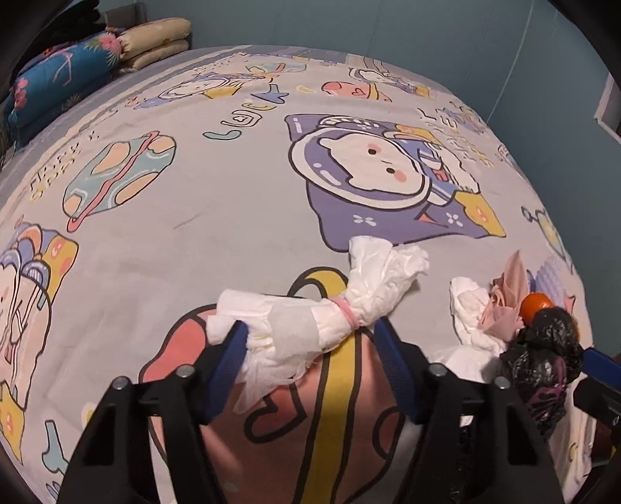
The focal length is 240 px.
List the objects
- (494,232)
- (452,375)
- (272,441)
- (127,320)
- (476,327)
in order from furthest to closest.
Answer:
(494,232) → (476,327) → (127,320) → (272,441) → (452,375)

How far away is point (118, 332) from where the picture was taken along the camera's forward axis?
115 mm

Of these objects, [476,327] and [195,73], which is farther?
[195,73]

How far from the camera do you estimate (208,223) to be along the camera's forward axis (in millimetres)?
175

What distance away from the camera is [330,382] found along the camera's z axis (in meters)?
0.121

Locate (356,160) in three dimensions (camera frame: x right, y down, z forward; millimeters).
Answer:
(52, -117, 248)

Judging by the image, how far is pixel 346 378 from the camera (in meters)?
0.124

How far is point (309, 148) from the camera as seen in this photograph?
0.820ft

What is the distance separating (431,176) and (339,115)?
0.563 feet

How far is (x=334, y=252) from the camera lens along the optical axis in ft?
0.570

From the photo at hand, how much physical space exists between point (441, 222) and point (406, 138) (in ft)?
0.571

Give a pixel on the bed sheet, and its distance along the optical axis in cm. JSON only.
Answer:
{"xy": [217, 217], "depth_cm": 18.0}

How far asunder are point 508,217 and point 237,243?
344 millimetres

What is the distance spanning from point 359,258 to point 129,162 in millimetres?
288

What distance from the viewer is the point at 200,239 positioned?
0.545 feet

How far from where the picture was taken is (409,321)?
0.488 ft

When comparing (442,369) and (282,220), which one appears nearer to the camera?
(442,369)

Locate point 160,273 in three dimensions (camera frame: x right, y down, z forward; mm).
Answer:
(-107, 7, 146)
